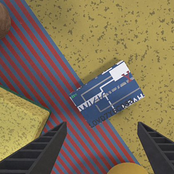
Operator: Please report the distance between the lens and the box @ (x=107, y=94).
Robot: about 15.0 cm
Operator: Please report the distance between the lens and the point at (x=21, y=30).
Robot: about 17.0 cm
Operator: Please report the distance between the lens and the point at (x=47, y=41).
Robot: about 16.9 cm
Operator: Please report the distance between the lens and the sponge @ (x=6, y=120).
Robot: about 15.5 cm
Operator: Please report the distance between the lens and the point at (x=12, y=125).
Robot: about 15.6 cm
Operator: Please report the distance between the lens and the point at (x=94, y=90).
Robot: about 15.1 cm
